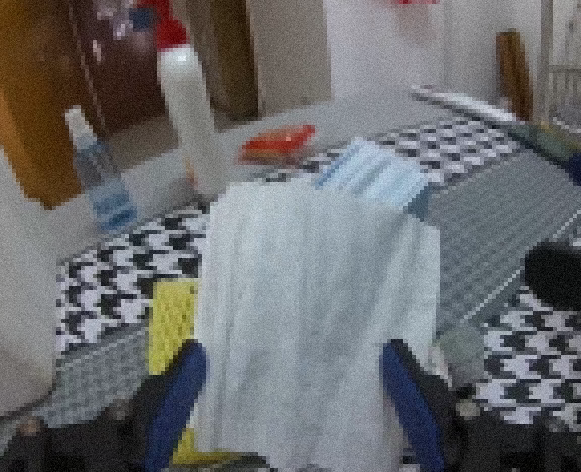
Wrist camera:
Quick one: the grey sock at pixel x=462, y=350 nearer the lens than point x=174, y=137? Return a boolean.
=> true
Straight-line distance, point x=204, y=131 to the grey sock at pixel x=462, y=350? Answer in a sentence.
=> The direct distance between point x=204, y=131 and the grey sock at pixel x=462, y=350 works out to 254 millimeters.
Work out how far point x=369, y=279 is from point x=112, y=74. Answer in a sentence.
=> Between point x=369, y=279 and point x=112, y=74, the distance is 3782 millimeters.
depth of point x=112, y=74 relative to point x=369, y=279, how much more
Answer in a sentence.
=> The range offset of point x=112, y=74 beyond point x=369, y=279 is 2715 millimeters.
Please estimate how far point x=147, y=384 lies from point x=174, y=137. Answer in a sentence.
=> The vector from point x=147, y=384 to point x=174, y=137 has a length of 2910 millimeters.
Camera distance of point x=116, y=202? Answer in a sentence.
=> Point x=116, y=202 appears at a camera distance of 289 millimeters.
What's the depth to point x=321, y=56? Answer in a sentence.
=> By my estimate, point x=321, y=56 is 1256 millimeters from the camera.
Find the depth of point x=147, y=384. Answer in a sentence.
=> By my estimate, point x=147, y=384 is 80 millimeters from the camera.
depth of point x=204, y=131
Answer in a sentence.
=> The distance between the lens and point x=204, y=131 is 269 millimeters.
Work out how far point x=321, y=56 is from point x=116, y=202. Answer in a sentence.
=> Going straight from point x=321, y=56 to point x=116, y=202 covers 1257 millimeters.
